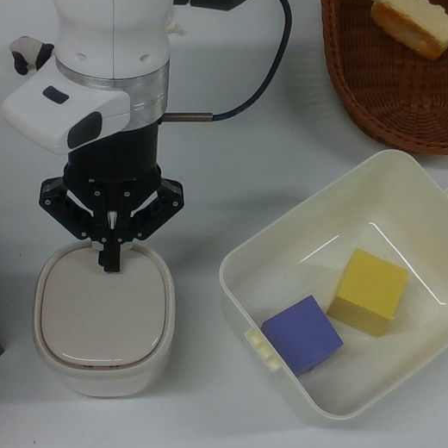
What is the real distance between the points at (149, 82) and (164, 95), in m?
0.028
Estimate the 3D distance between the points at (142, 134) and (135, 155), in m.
0.018
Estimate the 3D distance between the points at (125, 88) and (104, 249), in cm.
19.5
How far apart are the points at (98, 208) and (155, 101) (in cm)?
12.7
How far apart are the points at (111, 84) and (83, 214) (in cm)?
17.9
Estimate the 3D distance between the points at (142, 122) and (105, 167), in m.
0.052
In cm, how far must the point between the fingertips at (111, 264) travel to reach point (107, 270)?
1.2
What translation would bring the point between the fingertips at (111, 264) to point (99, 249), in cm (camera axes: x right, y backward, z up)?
-0.9, 2.3, 1.6
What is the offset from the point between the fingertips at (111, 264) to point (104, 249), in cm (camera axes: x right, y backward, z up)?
-0.3, 2.8, 1.7
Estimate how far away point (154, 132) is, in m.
0.618
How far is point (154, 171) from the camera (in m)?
0.651
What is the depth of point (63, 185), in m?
0.660
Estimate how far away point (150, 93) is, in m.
0.572
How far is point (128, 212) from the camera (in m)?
0.667
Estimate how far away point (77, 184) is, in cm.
65.2
